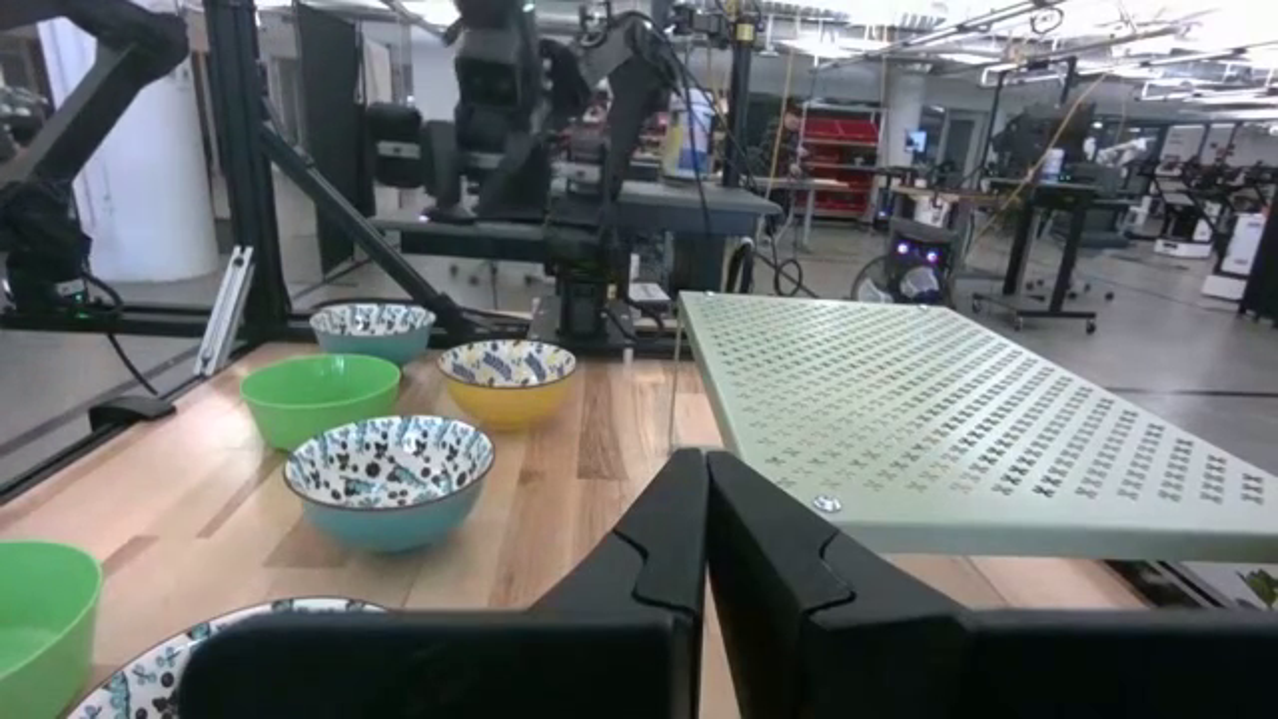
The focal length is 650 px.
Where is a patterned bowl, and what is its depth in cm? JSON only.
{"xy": [522, 362], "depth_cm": 62.8}
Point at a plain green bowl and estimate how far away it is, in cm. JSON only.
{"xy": [50, 576], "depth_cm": 30.6}
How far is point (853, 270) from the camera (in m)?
3.795
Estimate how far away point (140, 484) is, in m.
0.444
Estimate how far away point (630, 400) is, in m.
0.646
